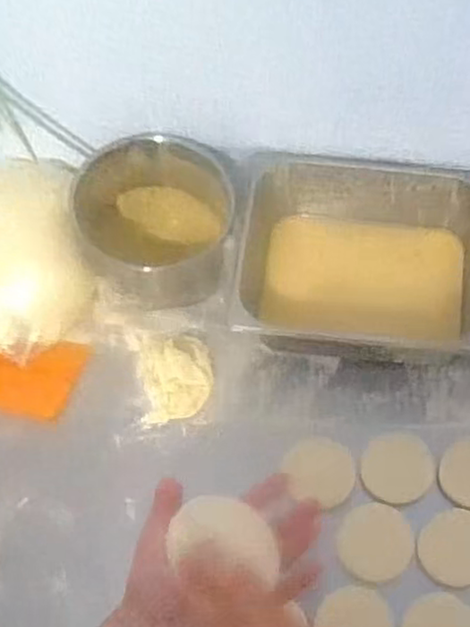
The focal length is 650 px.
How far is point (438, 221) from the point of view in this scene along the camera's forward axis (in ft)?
3.09

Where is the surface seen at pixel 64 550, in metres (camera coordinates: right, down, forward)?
(-0.213, 0.295, 0.803)

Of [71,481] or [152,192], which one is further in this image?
[152,192]

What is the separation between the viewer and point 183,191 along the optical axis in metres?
1.01

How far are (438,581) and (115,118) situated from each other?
0.73 m

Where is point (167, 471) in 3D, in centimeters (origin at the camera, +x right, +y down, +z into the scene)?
(-8.7, 20.6, 84.4)

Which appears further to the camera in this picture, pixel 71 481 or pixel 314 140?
pixel 314 140

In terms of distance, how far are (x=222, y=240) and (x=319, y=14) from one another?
0.923 ft

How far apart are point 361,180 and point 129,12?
1.081 ft

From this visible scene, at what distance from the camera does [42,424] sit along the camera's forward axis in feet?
2.90

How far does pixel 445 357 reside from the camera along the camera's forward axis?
2.837 feet

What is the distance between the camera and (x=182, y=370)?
2.932 ft

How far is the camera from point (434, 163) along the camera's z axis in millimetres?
914

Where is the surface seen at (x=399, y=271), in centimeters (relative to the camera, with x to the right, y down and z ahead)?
(24.6, -5.7, 98.3)

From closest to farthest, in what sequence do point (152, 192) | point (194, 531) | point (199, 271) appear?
point (194, 531)
point (199, 271)
point (152, 192)

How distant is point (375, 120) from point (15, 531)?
2.276 ft

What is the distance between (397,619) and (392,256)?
522 millimetres

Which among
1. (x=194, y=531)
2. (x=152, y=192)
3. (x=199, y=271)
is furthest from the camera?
(x=152, y=192)

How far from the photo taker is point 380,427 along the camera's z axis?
83.2 centimetres

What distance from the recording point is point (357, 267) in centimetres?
99.1

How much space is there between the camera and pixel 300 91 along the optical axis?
91.9cm

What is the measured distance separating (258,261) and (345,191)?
15.3cm

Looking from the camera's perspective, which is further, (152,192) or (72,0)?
(152,192)
